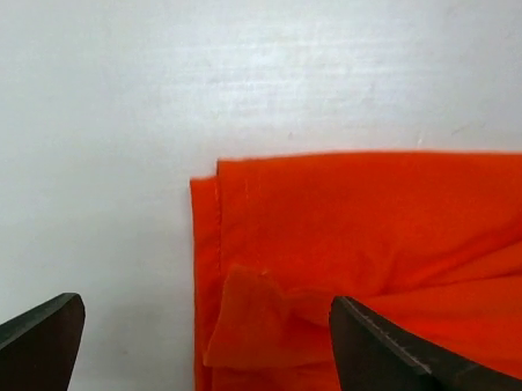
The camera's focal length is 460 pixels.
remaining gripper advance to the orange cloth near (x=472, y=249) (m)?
Roughly 0.056 meters
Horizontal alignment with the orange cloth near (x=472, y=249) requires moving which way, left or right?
Right
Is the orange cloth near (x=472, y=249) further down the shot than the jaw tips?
No
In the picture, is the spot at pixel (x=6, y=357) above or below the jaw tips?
Below
